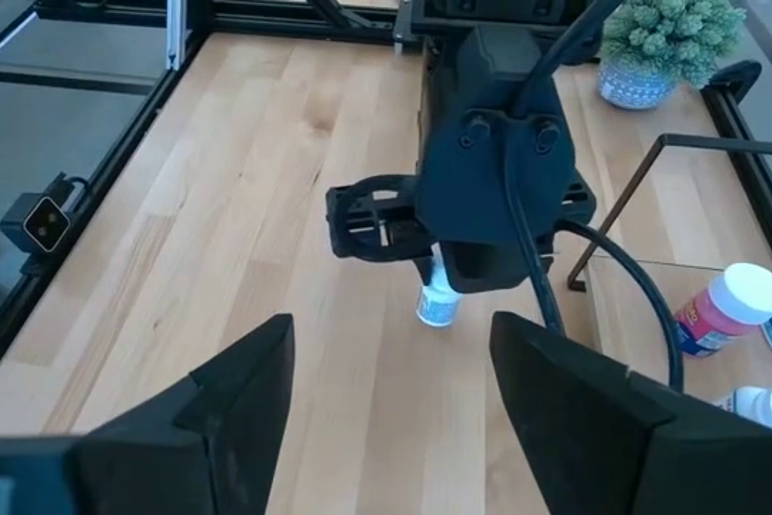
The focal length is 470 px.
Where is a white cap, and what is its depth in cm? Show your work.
Pixel: (748, 291)
Endpoints: (727, 315), (771, 272)
Size in pixels = √((771 − 727)² + (315 − 272)²) = 62 px
Physical size ≈ 4.0 cm
Depth = focal length × physical size / size in pixels = 470 × 4.0 / 62 = 30.3 cm
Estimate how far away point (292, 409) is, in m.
0.380
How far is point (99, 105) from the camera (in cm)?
192.2
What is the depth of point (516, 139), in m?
0.176
